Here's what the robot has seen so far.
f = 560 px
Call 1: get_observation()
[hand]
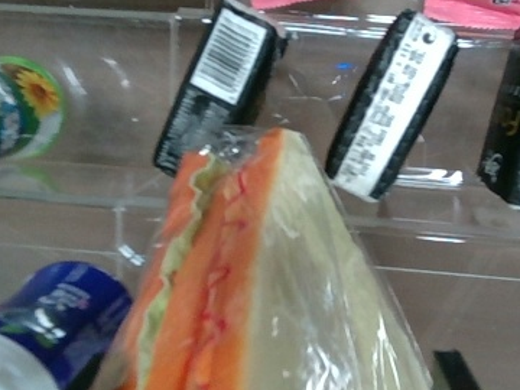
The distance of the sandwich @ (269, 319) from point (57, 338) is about 8 centimeters.
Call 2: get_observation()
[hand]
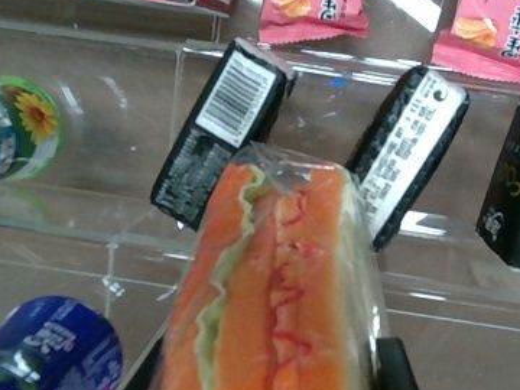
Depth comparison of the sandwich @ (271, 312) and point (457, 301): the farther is point (457, 301).
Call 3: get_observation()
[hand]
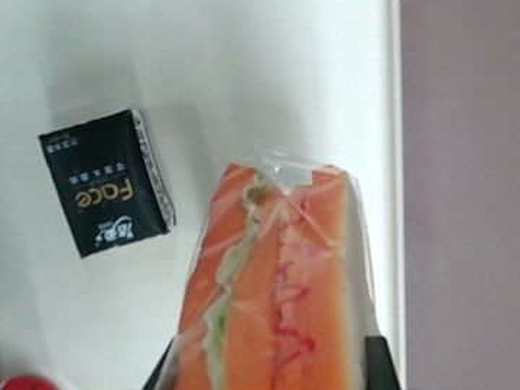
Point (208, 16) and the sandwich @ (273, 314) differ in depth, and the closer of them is the sandwich @ (273, 314).
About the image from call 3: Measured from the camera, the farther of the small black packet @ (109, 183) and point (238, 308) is the small black packet @ (109, 183).
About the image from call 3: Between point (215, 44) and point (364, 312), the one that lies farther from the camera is point (215, 44).
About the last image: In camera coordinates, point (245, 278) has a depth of 14 centimeters.
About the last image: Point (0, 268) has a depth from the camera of 36 centimeters.
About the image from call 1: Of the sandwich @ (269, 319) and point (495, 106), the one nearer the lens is the sandwich @ (269, 319).
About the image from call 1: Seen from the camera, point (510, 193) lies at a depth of 21 centimeters.
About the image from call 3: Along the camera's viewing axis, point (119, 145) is 31 centimeters out.
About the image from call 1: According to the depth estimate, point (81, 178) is 37 centimeters from the camera.
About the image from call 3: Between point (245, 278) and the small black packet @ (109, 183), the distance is 19 centimeters.
